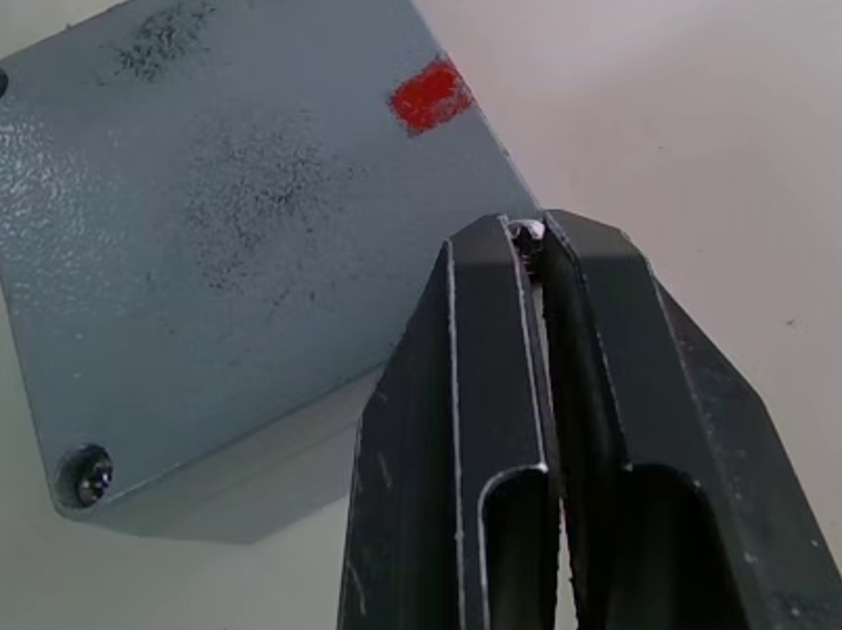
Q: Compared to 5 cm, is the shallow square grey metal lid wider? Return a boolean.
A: true
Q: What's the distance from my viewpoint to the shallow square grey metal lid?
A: ~11.5 cm
